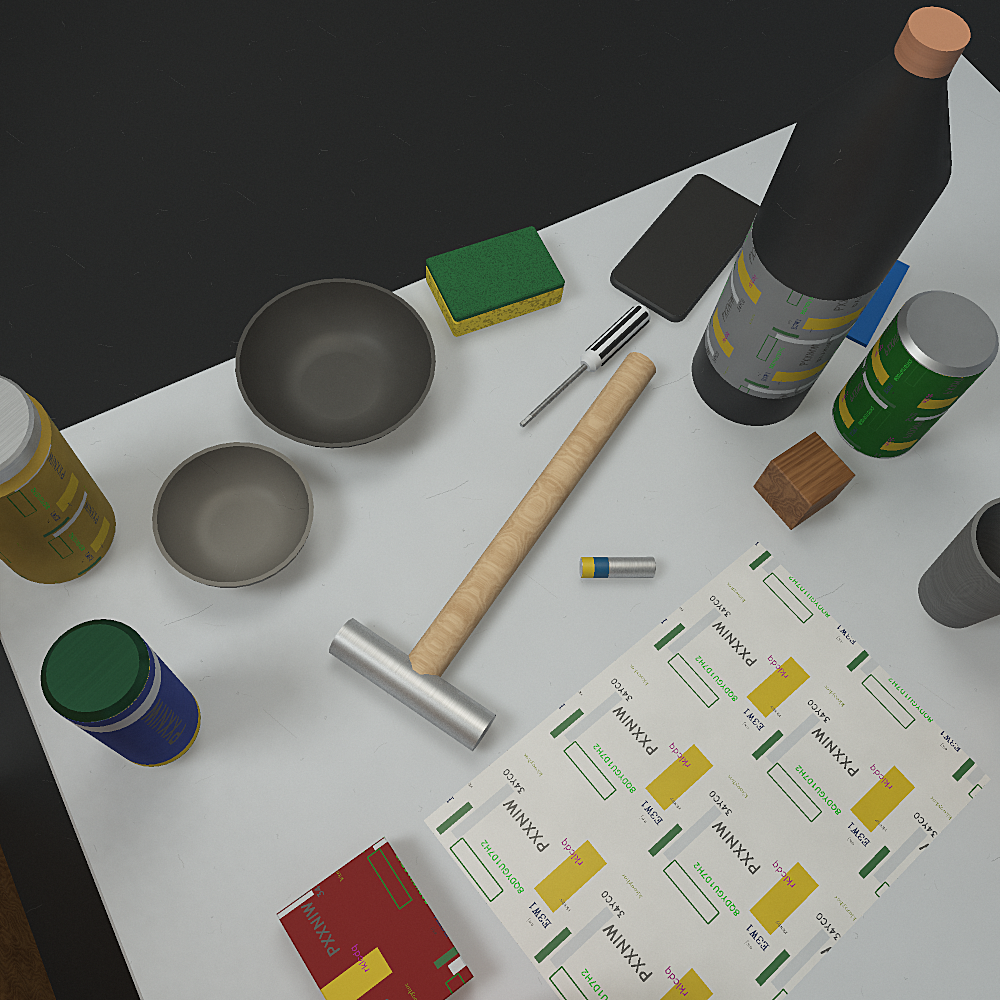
Question: What's the distance to the sheet of paper from the camera position in centimeters? No need to be exact.
Answer: 62 centimeters from the camera.

Question: In this image, is the bowl at (x=335, y=363) narrower than 22 centimeters? Yes or no?
Answer: yes

Question: What distance separates the bowl at (x=335, y=363) from the camera in centimeters? No need to be exact.
Answer: Maybe 73 centimeters.

